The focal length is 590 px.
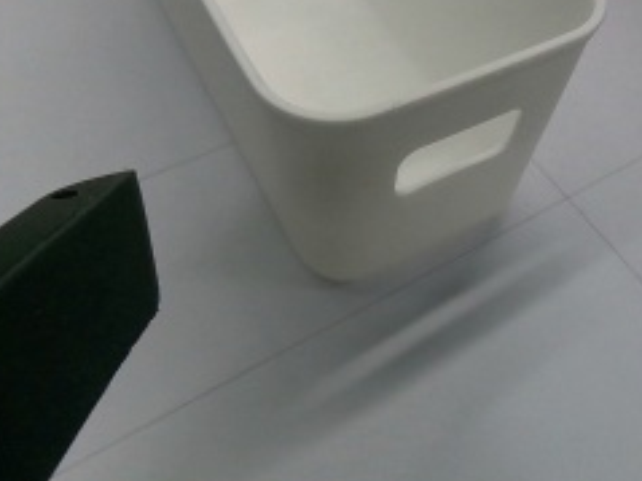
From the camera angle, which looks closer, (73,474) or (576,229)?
(73,474)

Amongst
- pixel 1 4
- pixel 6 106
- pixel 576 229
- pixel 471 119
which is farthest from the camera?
pixel 1 4

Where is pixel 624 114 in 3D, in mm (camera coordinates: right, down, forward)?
(136, -57, 245)

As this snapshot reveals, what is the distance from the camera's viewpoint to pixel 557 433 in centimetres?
17.9

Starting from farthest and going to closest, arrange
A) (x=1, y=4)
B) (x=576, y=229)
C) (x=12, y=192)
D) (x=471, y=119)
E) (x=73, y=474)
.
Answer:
(x=1, y=4) > (x=12, y=192) > (x=576, y=229) > (x=73, y=474) > (x=471, y=119)

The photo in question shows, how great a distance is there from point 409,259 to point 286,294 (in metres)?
0.047

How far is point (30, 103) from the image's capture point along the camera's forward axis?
0.268 m

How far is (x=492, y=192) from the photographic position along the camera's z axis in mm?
196

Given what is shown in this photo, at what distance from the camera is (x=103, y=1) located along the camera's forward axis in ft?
0.987

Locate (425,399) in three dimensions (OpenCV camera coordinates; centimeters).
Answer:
(3.5, 5.2, 18.8)

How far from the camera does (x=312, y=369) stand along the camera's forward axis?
19.7cm

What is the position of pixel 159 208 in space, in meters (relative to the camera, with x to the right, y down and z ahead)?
(-0.061, -0.012, 0.235)

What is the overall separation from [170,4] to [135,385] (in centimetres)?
15.2

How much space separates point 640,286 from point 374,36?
0.163 m

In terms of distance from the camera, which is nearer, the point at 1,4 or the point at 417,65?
the point at 417,65

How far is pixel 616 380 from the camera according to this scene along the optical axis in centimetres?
18.6

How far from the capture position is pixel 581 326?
0.644ft

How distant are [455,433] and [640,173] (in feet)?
0.445

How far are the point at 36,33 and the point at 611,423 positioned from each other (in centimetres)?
29.7

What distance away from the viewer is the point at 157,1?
11.79 inches

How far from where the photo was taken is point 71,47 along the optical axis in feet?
0.936

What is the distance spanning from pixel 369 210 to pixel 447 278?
0.059m
